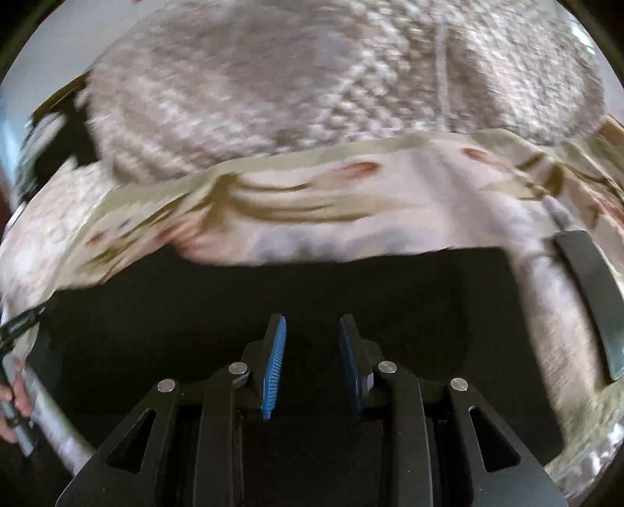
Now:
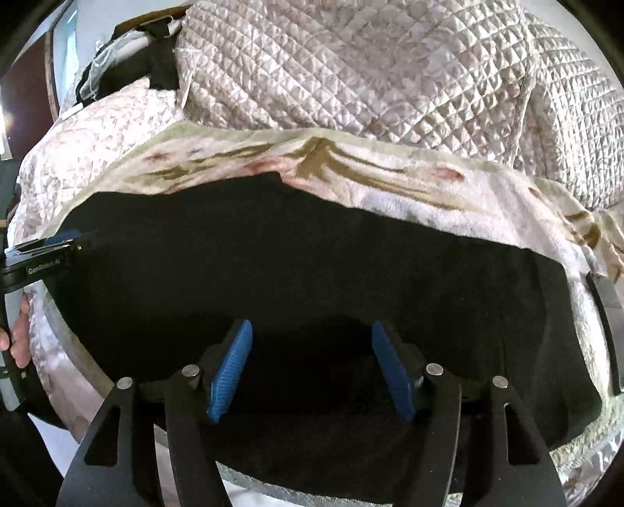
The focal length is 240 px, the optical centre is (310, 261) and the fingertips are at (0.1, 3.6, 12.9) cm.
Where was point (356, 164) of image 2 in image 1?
[257, 195]
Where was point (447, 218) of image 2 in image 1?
[348, 235]
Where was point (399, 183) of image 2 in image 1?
[299, 204]
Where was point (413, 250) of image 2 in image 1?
[299, 293]
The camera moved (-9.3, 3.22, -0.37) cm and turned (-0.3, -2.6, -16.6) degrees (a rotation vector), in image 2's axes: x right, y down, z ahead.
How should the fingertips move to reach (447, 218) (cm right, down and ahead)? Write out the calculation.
Match in image 1: (348, 235)
Lens distortion: too large to triangulate
Estimated depth ≈ 21.9 cm
Right of the camera ≈ 14.3 cm
Down from the camera ≈ -4.5 cm
From the fingertips = (right, down, depth) - fingertips = (14.3, -4.5, 21.9) - (0.1, 3.6, 12.9) = (14.2, -8.1, 9.0) cm
Between the fingers? no
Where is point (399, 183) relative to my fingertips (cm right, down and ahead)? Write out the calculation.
Match in image 1: (299, 204)
Lens distortion: too large to triangulate
Estimated depth ≈ 27.4 cm
Right of the camera ≈ 11.1 cm
Down from the camera ≈ -9.8 cm
From the fingertips = (right, down, depth) - fingertips = (11.1, -9.8, 27.4) - (0.1, 3.6, 12.9) = (11.0, -13.4, 14.5) cm
Between the fingers? no
